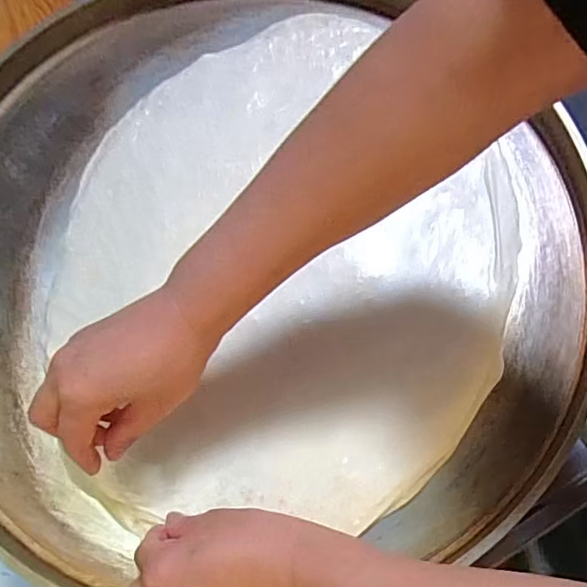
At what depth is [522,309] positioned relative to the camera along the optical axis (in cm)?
43.8

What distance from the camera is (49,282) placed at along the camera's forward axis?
0.479 metres

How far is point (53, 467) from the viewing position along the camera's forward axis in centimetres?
43.0

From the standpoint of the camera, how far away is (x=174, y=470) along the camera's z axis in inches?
15.93

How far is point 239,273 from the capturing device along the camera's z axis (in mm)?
306

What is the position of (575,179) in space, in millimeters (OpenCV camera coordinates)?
(231, -90, 441)

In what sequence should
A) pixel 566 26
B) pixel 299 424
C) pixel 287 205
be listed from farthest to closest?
pixel 299 424
pixel 287 205
pixel 566 26

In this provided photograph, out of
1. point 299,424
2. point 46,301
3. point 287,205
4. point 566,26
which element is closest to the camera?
point 566,26

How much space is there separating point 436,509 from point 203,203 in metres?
0.320

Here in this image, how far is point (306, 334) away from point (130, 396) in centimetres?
15.9

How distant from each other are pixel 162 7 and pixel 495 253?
15.55 inches

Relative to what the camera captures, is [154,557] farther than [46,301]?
No

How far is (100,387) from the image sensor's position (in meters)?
0.316

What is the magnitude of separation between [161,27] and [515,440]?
1.638ft

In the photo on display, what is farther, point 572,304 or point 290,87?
point 290,87

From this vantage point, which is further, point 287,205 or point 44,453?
point 44,453

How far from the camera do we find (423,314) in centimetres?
43.4

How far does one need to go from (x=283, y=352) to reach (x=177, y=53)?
0.316 meters

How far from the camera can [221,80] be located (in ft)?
1.753

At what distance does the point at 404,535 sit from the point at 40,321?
0.347 m

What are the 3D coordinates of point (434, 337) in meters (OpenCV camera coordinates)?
(0.115, 0.037, 0.429)

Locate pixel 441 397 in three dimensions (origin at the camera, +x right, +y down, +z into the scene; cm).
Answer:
(11.8, 8.4, 41.3)

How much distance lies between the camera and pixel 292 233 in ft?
0.978
